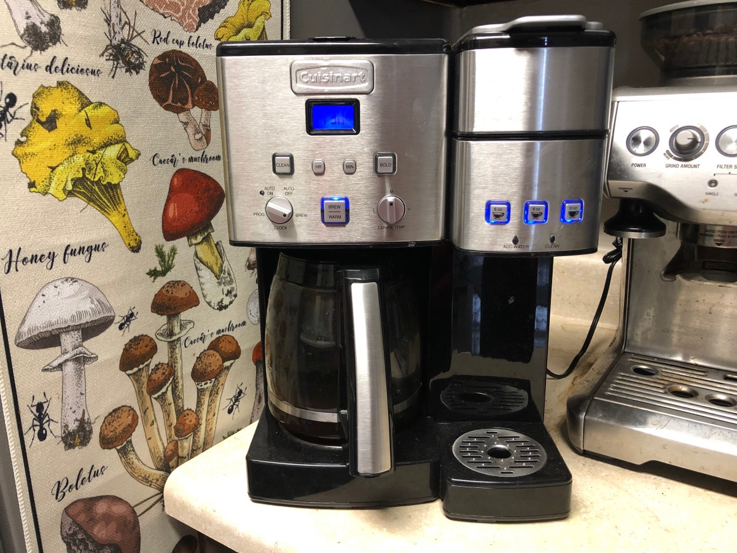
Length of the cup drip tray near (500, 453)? The longest visible dimension of the cup drip tray near (500, 453) is 8.1 centimetres.
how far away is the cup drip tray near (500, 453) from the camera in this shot The cup drip tray near (500, 453) has a depth from the camera of 73.1 centimetres.
